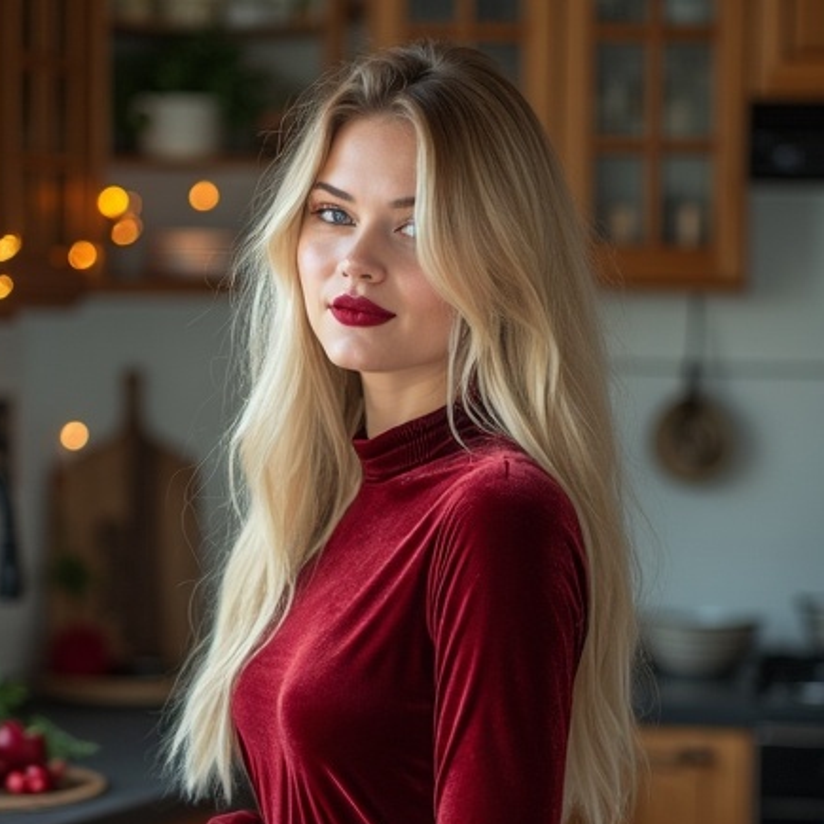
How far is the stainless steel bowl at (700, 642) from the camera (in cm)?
655.1
